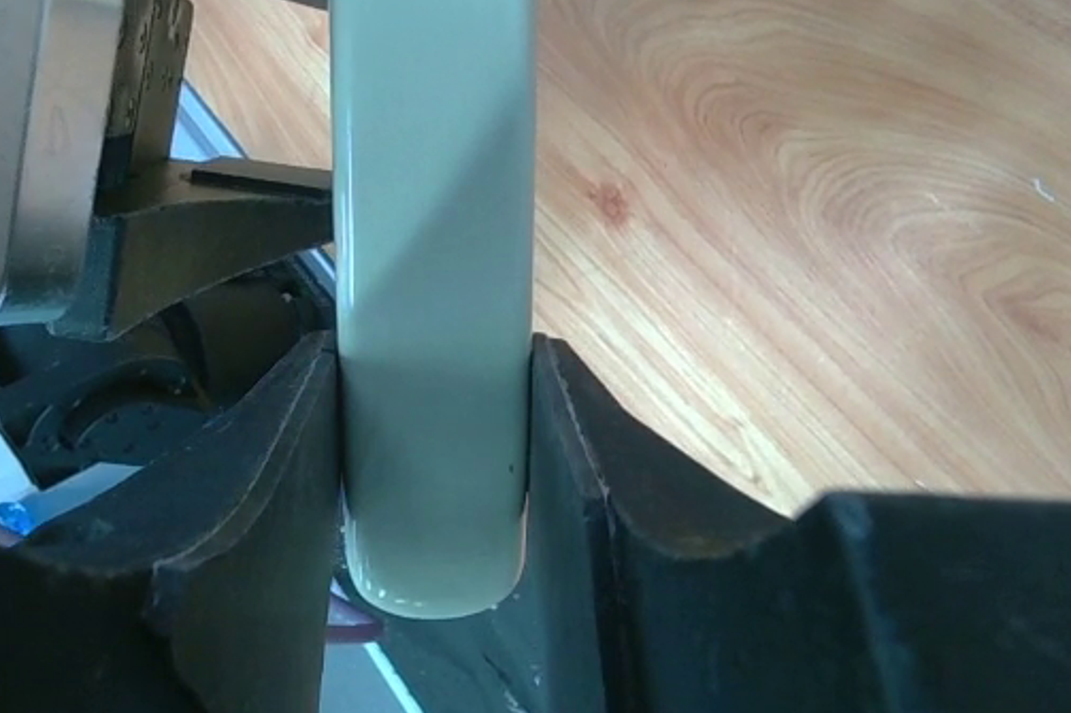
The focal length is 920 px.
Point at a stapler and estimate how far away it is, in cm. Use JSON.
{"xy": [433, 233], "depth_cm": 12.6}
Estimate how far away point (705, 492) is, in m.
0.08
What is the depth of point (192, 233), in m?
0.16
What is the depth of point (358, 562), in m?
0.14
